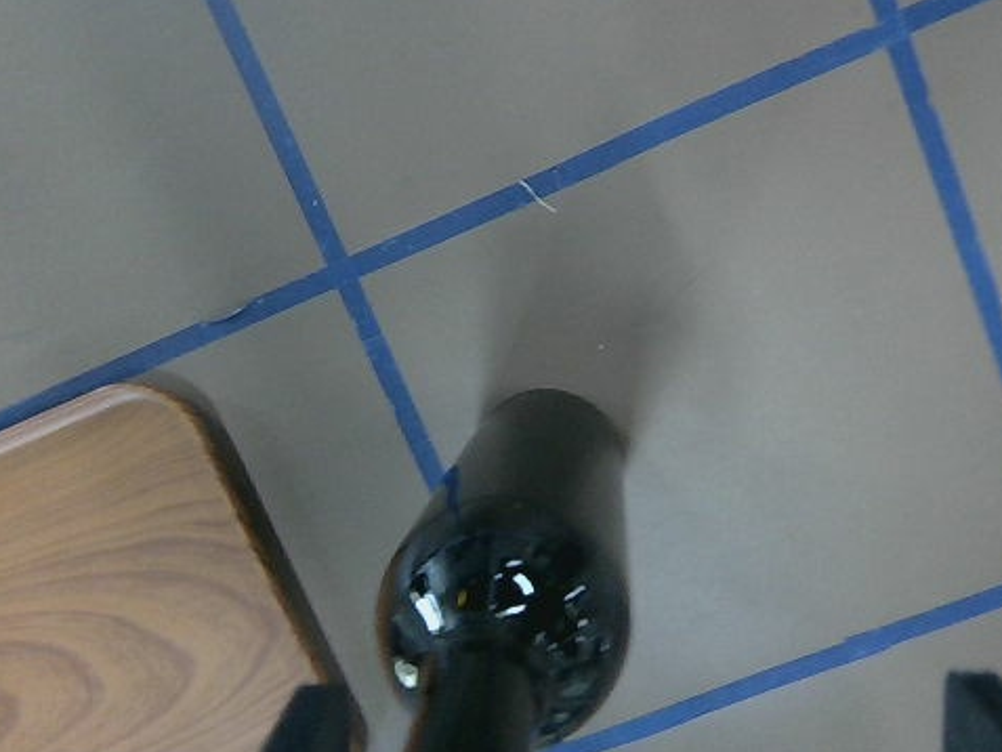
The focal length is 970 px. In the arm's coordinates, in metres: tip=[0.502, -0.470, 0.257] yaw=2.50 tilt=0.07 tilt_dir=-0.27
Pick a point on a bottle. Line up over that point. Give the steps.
Bottle: pixel (505, 593)
Where the gripper would land: (639, 405)
Error right in the image ≈ -0.035 m
Error up in the image ≈ -0.019 m
Image right, in the arm's axes = (cos(yaw), sin(yaw)) = (cos(2.50), sin(2.50)) = (-0.801, 0.598)
Image up, in the arm's axes = (-sin(yaw), cos(yaw)) = (-0.598, -0.801)
Move = error right · image right + error up · image up = -0.035 · (-0.801, 0.598) + (-0.019) · (-0.598, -0.801) = (0.039, -0.006) m
New position = tip + move = (0.502, -0.470) + (0.039, -0.006) = (0.541, -0.476) m
Distance to move = √(0.039² + (-0.006)²) = 0.039 m
Lined up before the move (within 0.02 m)? 0.039 ≥ 0.02, so no
